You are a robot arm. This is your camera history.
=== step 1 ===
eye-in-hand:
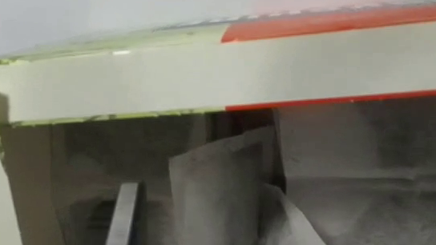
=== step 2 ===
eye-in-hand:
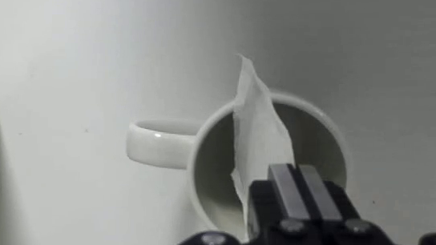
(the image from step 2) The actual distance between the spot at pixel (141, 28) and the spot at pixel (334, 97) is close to 0.119 meters.
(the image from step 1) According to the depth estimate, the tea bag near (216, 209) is 0.238 meters from the camera.
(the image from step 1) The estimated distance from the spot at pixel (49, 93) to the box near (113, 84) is 0.021 meters.
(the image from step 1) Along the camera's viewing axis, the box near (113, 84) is 0.172 meters out.
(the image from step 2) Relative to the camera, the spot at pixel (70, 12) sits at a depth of 0.343 meters.
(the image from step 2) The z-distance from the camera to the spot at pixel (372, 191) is 0.348 meters.
